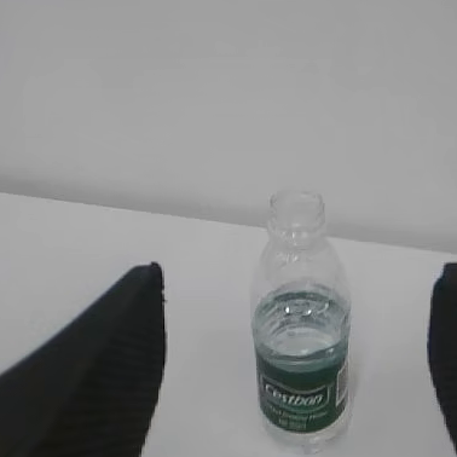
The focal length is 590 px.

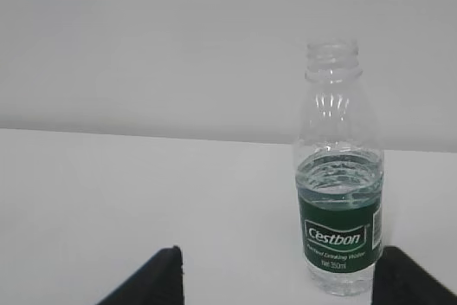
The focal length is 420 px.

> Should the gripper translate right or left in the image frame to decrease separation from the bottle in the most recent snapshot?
Right.
